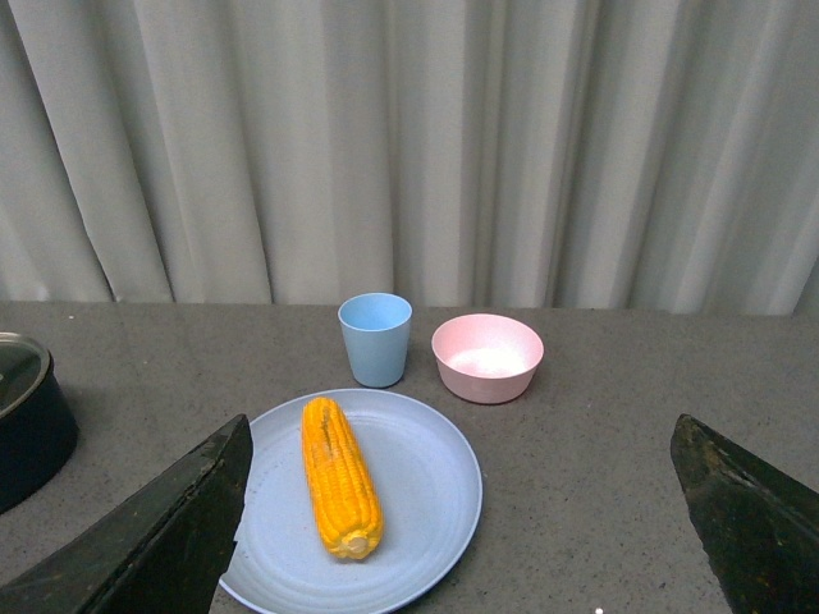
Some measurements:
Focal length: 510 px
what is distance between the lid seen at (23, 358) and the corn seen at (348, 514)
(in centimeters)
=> roughly 37.4 centimeters
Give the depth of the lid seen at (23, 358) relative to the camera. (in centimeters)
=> roughly 49.4 centimeters
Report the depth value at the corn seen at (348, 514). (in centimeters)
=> roughly 35.7 centimeters
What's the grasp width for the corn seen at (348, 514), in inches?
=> roughly 1.8 inches
